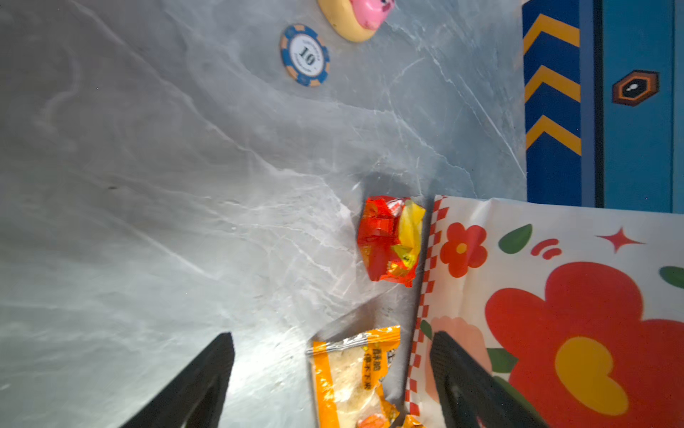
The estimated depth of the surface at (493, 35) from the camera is 34 centimetres.
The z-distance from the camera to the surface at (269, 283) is 17 centimetres.
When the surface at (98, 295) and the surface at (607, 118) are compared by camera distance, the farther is the surface at (607, 118).
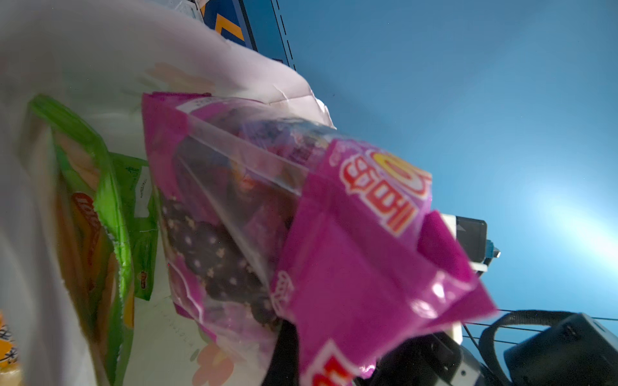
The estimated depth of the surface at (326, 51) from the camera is 42 centimetres.
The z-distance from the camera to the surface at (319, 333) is 6 centimetres.
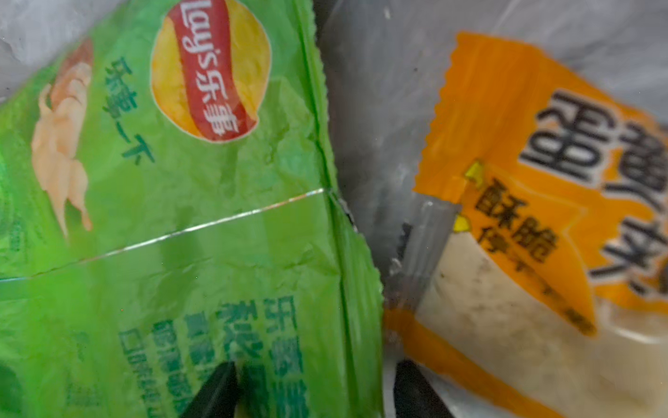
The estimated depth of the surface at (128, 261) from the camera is 10 centimetres.
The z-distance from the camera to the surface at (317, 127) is 8 centimetres.
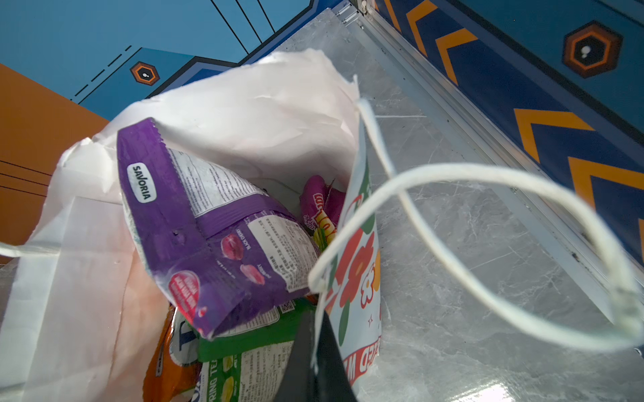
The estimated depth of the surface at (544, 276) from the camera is 25 centimetres.
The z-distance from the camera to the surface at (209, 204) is 14 centimetres.
